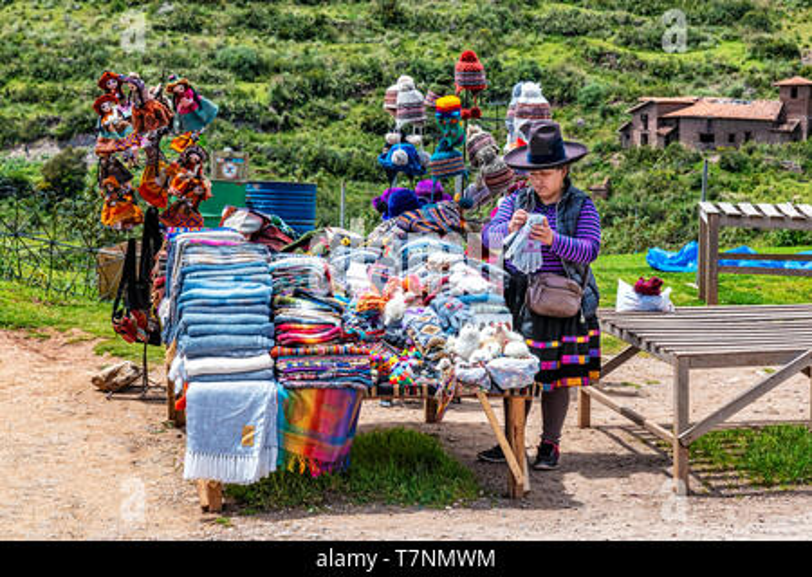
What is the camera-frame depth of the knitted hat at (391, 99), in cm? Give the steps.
Opposite edges: (394, 82), (391, 115)
Real size parallel to the image plane ≈ 27.2 cm
Size in pixels = √((394 - 391)² + (115 - 82)²) = 33 px
Focal length ≈ 1000 px
Depth = focal length · real size / size in pixels = 1000 · 27.2 / 33 = 824.2 cm
